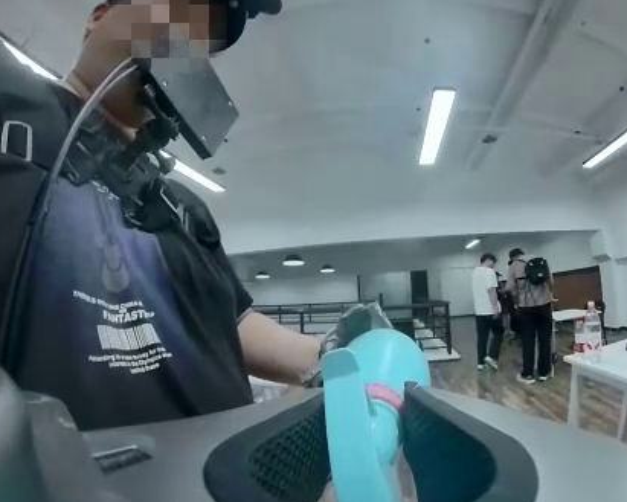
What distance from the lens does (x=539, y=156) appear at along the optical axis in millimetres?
2900

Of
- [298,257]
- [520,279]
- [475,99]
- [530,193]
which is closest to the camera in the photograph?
[520,279]

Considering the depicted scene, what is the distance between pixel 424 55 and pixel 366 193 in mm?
2647

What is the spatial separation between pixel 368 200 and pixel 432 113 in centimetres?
251.8

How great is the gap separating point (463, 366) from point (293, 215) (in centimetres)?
432.9

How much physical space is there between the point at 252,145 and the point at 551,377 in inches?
238.93

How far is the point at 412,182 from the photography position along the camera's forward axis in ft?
13.613

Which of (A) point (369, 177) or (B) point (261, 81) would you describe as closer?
(B) point (261, 81)

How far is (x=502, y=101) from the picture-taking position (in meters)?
2.099

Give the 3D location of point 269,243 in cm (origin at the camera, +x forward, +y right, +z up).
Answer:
(513.1, -96.2, 16.7)

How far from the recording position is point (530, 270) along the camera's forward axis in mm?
1945

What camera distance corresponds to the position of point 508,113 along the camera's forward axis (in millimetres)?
2223

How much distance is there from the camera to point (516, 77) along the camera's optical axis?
1.701 m

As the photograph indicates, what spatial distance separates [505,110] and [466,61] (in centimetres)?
91.3

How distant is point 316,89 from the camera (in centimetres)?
295.4

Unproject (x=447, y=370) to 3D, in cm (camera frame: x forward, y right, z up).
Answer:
(295.2, 205.1, -190.9)

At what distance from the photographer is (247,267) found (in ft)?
26.036

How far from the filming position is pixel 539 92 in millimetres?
1803

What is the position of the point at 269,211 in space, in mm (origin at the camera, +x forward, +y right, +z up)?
(5147, -975, 862)

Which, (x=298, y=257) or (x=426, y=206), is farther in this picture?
(x=298, y=257)

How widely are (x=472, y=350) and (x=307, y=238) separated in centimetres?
417.2

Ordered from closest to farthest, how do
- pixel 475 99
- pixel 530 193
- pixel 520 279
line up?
pixel 520 279 → pixel 475 99 → pixel 530 193

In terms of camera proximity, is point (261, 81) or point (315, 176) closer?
point (261, 81)
